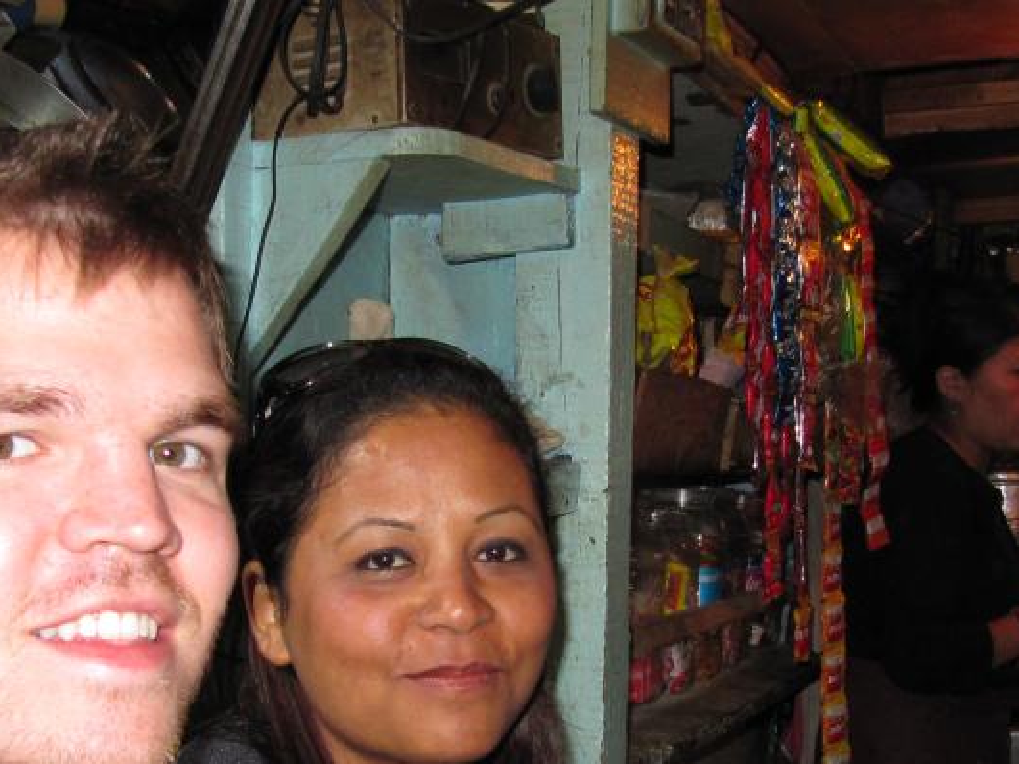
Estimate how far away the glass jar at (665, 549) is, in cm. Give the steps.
Opposite edges: (669, 488), (669, 612)
Real size ≈ 34.7 cm
Size in pixels = 612 − 488 = 124 px
Focal length ≈ 1220 px
Distance from the camera = focal length × real size / size in pixels = 1220 × 34.7 / 124 = 341.4 cm
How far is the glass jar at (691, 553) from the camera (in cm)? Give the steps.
Opposite edges: (695, 487), (694, 607)
Real size ≈ 35.3 cm
Size in pixels = √((695 − 694)² + (607 − 487)²) = 120 px
Distance from the camera = focal length × real size / size in pixels = 1220 × 35.3 / 120 = 358.9 cm
